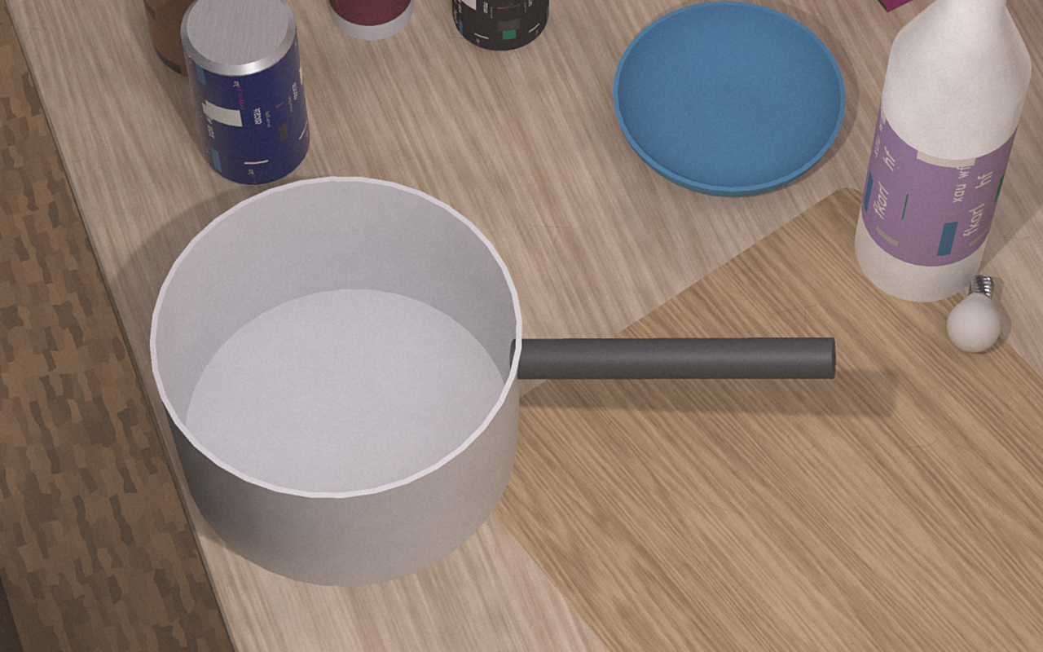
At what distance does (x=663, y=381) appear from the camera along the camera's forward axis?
1562 mm

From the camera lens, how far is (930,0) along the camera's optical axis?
1700 millimetres

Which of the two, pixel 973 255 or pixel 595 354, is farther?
pixel 973 255

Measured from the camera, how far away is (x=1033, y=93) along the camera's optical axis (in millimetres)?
1664

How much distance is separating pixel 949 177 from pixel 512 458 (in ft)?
0.948

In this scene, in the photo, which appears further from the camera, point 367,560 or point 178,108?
point 178,108

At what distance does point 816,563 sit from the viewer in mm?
1503

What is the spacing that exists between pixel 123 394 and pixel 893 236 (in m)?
1.157

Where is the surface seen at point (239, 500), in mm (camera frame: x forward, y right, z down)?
(1432, -150, 93)

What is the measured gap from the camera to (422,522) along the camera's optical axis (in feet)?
4.756

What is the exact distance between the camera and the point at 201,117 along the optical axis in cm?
158.8

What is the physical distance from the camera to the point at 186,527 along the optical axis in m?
2.461

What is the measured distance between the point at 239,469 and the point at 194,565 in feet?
3.059

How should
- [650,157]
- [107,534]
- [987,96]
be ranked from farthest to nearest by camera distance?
[107,534], [650,157], [987,96]

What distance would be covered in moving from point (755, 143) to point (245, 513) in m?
0.410

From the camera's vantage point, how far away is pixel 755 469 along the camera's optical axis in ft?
5.028

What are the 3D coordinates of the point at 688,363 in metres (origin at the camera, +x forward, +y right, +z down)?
(1.420, 0.088, 0.020)
